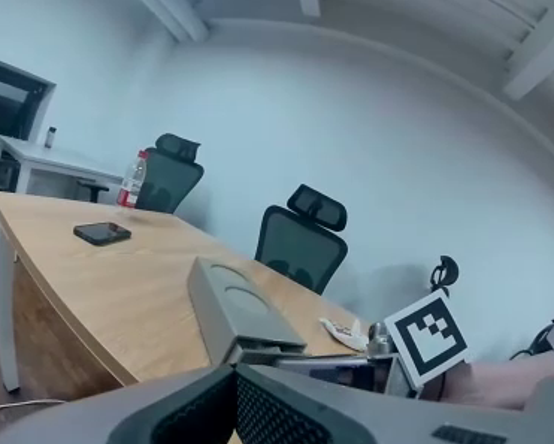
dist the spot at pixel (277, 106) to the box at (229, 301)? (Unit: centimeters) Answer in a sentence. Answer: It's about 192.2 cm.
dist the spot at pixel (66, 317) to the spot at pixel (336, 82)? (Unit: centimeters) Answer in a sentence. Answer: It's about 221.1 cm.
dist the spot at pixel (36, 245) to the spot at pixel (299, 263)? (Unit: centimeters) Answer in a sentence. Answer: It's about 116.2 cm.
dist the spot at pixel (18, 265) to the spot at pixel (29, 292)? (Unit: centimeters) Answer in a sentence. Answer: It's about 34.7 cm.
